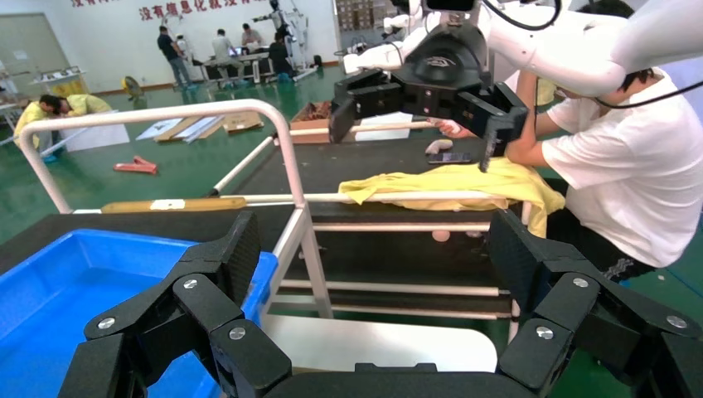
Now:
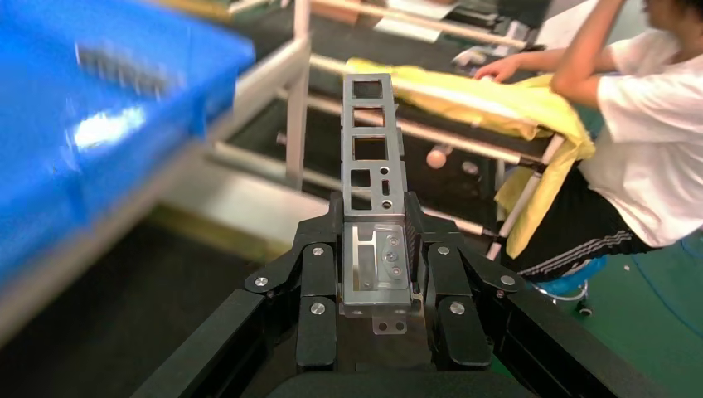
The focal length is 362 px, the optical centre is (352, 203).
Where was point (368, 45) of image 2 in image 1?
[352, 162]
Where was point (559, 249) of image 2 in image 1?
hidden
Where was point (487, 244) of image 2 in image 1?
[508, 302]
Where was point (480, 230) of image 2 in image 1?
[496, 291]
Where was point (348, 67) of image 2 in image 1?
[341, 195]
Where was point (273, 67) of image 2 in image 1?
[286, 243]
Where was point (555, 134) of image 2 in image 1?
[523, 201]
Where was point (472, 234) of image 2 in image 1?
[491, 296]
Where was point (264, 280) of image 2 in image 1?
out of view
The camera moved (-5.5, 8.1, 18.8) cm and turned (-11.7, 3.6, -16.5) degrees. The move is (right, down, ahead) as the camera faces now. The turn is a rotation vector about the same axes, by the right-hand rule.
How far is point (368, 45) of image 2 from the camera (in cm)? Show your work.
Same point in image 1: (352, 162)
Lens distortion: small
With the camera's turn undone = (352, 162) rotated by (11.7, -3.6, 16.5) degrees = (352, 84)
Shift in y = 84 - 45 = 39 px
Pixels from centre = 84 - 203 = -119 px
Depth = (focal length * move down - pixels from centre * move ahead) / shift = (362 * 8.1 - (-119) * 18.8) / 39 = (2932.2 - (-2237.2)) / 39 = 5169.4 / 39 = 132.5 cm
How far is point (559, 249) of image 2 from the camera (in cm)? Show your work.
Same point in image 1: hidden, so can't triangulate
Depth ~ 119.4 cm
